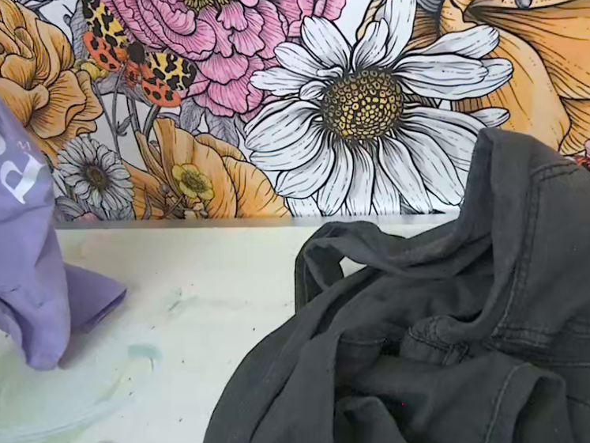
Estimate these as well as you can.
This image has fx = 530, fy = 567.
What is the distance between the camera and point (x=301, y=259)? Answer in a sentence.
From the viewpoint of this photo, point (x=301, y=259) is 50 centimeters away.
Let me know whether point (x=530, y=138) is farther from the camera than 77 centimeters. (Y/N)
N.
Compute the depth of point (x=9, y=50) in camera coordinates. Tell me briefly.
Point (x=9, y=50) has a depth from the camera of 77 centimeters.
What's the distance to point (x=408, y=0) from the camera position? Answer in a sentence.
From the viewpoint of this photo, point (x=408, y=0) is 50 centimeters away.
